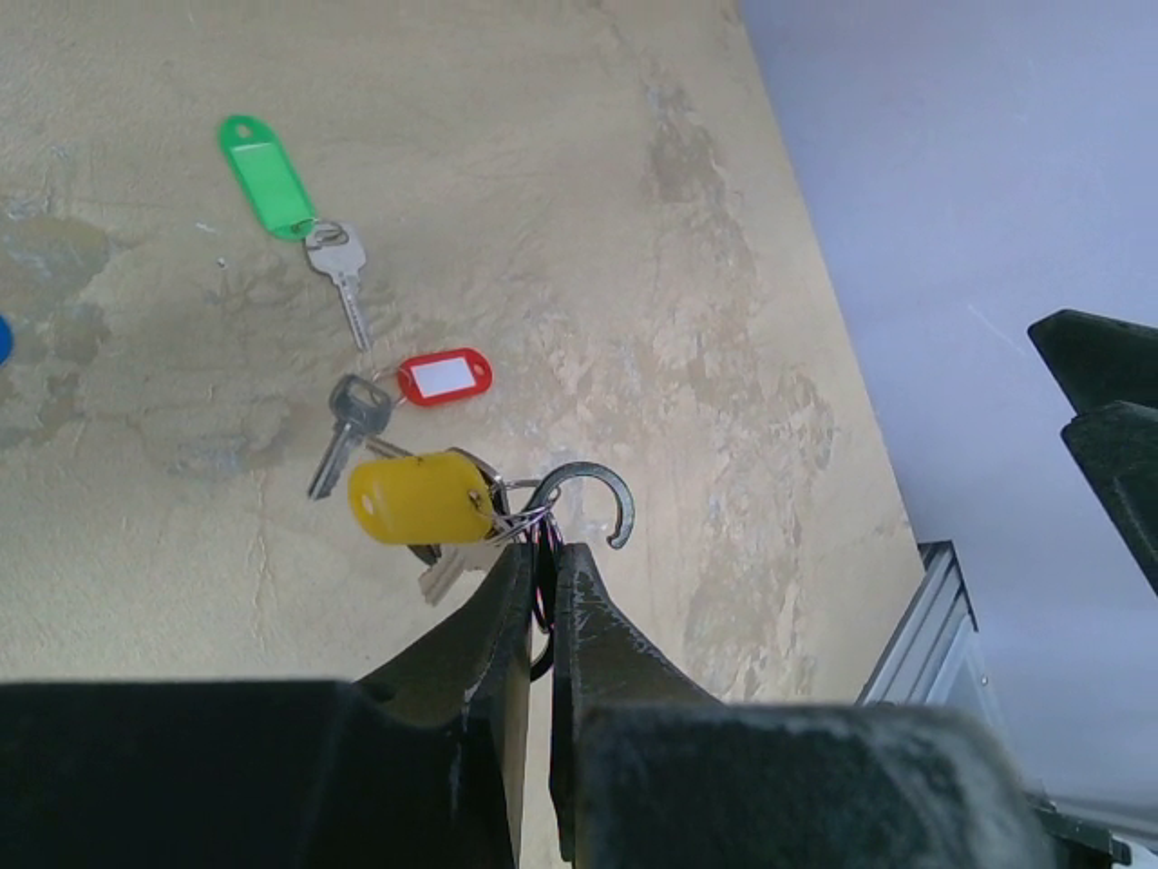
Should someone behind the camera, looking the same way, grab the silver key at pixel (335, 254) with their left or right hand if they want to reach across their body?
right
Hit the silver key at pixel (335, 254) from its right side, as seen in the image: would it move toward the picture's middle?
no
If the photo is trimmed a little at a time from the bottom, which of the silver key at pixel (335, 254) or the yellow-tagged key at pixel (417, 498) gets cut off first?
the yellow-tagged key
